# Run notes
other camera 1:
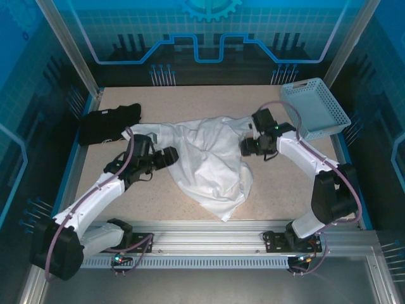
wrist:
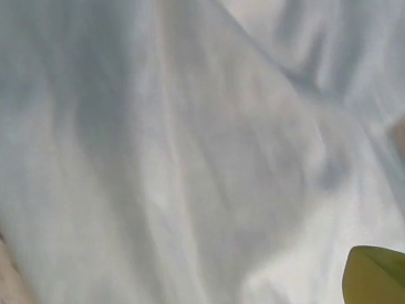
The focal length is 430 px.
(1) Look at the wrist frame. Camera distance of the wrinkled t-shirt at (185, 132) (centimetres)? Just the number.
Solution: 22.2
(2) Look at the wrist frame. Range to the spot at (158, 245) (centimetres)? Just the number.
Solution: 22.1
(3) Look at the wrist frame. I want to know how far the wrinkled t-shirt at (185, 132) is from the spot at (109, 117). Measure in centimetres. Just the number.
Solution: 4.0
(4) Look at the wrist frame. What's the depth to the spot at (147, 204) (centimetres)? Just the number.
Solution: 21.5
